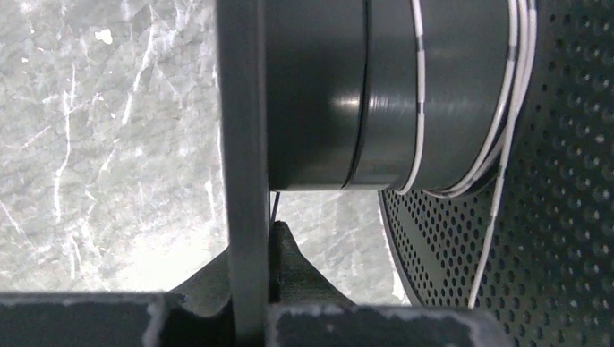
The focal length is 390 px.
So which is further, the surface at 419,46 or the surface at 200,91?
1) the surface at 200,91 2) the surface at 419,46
1) the surface at 200,91
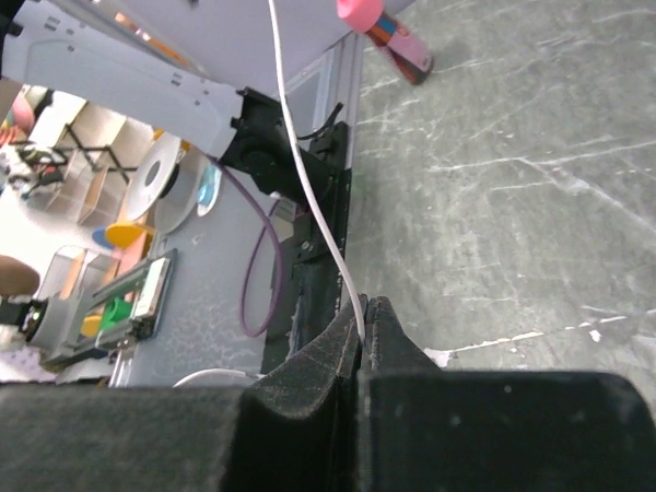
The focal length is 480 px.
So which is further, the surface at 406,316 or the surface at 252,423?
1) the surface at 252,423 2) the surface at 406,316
2) the surface at 406,316
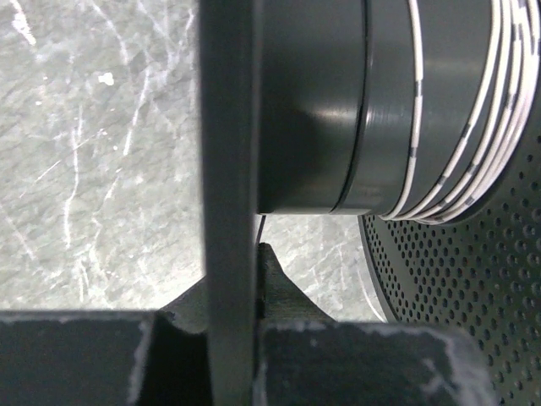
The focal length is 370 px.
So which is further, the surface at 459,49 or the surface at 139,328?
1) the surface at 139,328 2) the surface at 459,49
2) the surface at 459,49
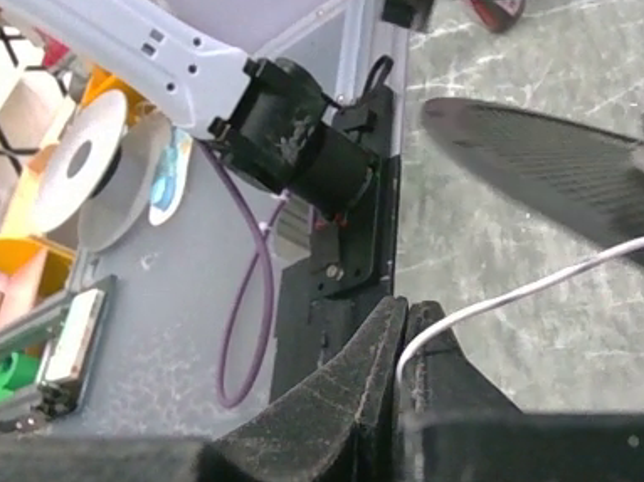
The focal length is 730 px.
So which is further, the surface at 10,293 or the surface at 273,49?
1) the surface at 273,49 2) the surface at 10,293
2) the surface at 10,293
